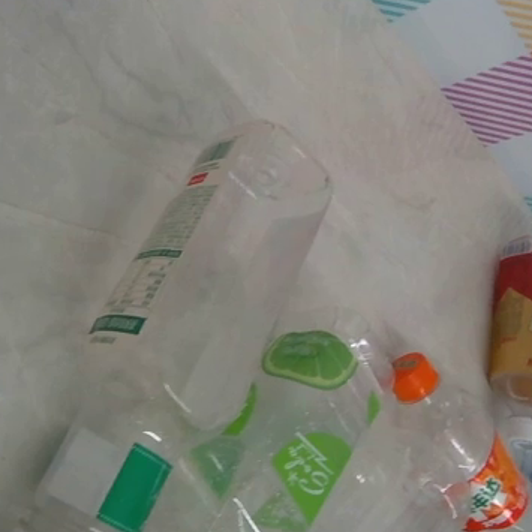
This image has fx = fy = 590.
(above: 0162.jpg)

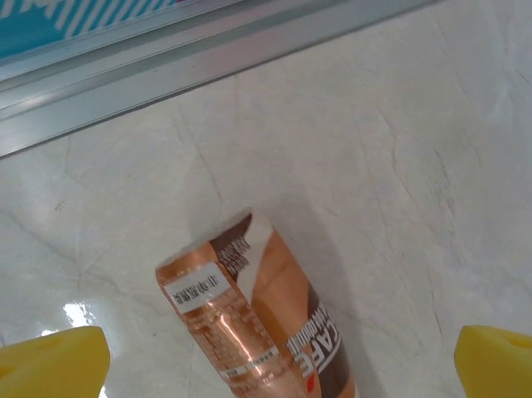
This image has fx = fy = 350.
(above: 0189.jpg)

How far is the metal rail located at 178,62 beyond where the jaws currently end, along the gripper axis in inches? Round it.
7
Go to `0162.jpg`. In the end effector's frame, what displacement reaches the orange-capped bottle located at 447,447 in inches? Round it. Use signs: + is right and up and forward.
[5, -9, 8]
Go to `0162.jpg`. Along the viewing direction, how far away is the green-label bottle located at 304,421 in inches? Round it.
10
